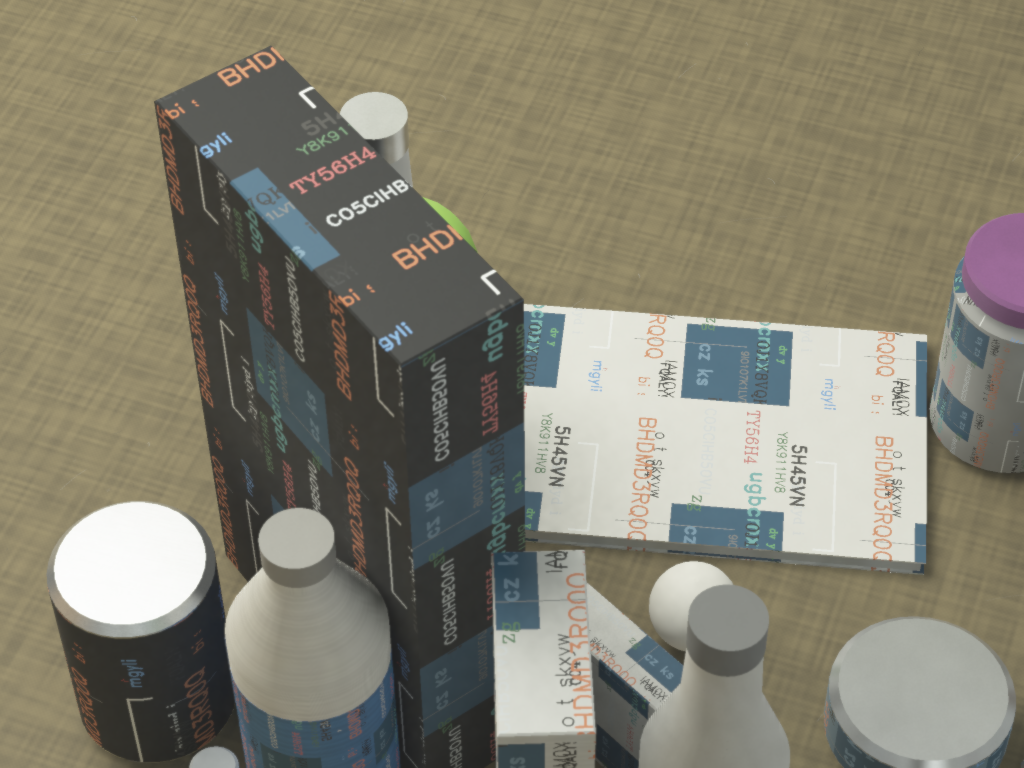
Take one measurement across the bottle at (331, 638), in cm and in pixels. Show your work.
True span ≈ 6.7 cm
Opposite edges: (227, 647), (389, 634)
Span in pixels = √((389 − 227)² + (647 − 634)²) = 163 px
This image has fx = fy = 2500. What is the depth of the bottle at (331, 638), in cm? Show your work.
Distance = focal length × true span / span in pixels = 2500 × 6.7 / 163 = 102.8 cm
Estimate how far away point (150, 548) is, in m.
1.10
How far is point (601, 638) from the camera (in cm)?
110.1
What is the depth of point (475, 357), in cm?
93.5
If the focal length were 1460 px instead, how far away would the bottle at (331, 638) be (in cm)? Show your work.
Distance = focal length × true span / span in pixels = 1460 × 6.7 / 163 = 60.0 cm
